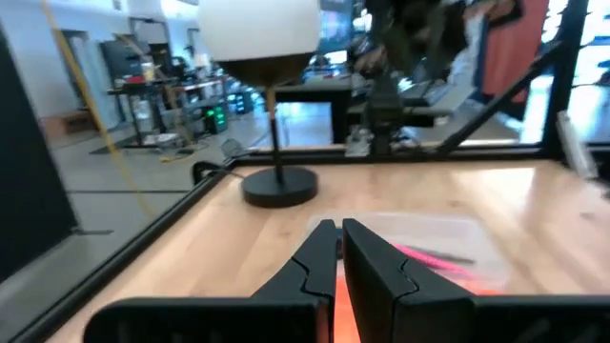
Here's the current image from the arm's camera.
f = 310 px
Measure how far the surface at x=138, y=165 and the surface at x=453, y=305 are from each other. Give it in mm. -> Around 4511 mm, point to point.
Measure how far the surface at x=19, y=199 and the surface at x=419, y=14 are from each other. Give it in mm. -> Around 2561 mm, point to point.
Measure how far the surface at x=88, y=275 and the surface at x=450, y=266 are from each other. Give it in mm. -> Around 438 mm, point to point.
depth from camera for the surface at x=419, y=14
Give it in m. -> Around 0.33 m.
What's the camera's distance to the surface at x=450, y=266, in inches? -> The camera is 14 in from the surface at x=450, y=266.
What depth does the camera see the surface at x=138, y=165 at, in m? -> About 3.97 m from the camera.
